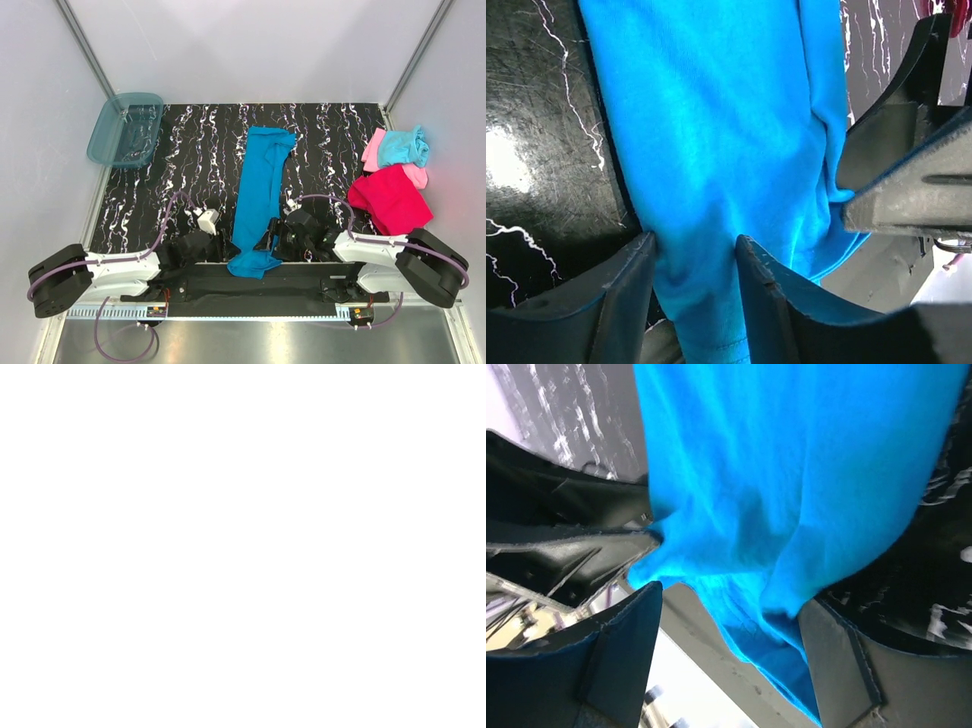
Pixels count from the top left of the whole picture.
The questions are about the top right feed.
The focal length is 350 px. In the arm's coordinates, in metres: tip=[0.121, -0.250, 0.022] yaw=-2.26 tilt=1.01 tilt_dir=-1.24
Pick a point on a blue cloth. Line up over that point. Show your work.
Blue cloth: pixel (705, 160)
Where the gripper would land: (693, 245)
Gap right in the image ≈ 0.008 m
Gap up in the image ≈ 0.035 m
Image right, in the arm's axes = (cos(yaw), sin(yaw)) = (cos(-2.26), sin(-2.26)) = (-0.636, -0.772)
Image up, in the arm's axes = (-sin(yaw), cos(yaw)) = (0.772, -0.636)
Move = gap right · image right + gap up · image up = 0.008 · (-0.636, -0.772) + 0.035 · (0.772, -0.636) = (0.022, -0.028) m
Target = tip + move = (0.121, -0.250) + (0.022, -0.028) = (0.143, -0.278) m
Length of the move = √(0.022² + (-0.028)²) = 0.036 m
Already lined up (within 0.02 m)? 0.036 ≥ 0.02, so no
